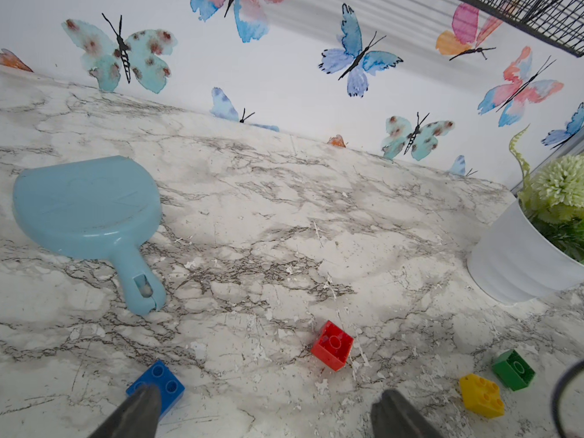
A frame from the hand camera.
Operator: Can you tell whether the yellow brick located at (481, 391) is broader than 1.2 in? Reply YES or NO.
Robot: YES
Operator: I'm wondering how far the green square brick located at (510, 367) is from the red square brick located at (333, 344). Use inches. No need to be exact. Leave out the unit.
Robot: 9
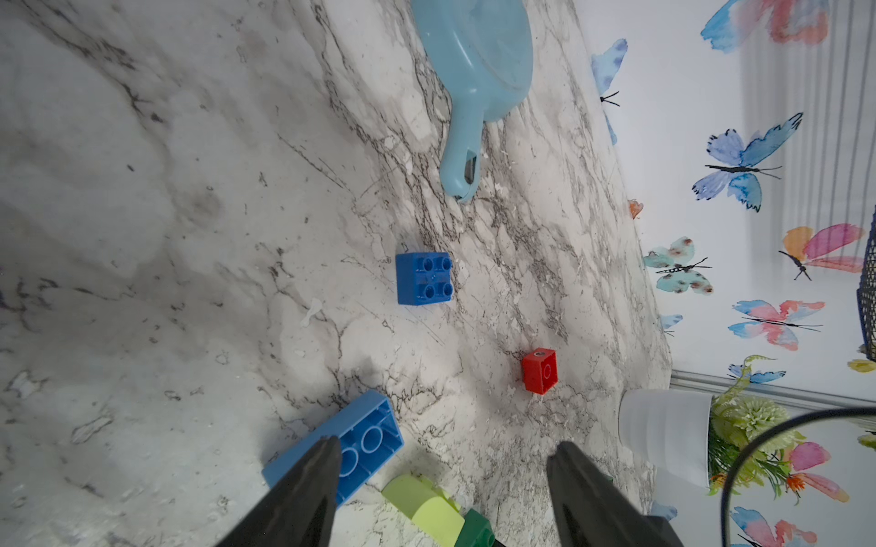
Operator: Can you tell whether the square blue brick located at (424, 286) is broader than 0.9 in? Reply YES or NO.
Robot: YES
